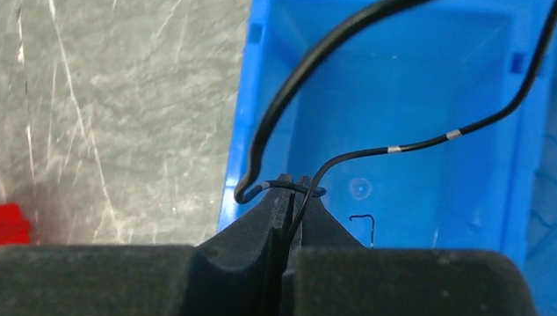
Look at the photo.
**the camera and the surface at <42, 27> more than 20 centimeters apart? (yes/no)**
Yes

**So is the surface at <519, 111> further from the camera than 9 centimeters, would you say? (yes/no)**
Yes

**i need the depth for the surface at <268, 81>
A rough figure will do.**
23 centimeters

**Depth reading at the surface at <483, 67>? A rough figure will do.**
23 centimeters

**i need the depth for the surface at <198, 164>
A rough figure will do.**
35 centimeters

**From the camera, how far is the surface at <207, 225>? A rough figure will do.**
34 centimeters

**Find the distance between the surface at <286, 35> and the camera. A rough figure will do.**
25 centimeters

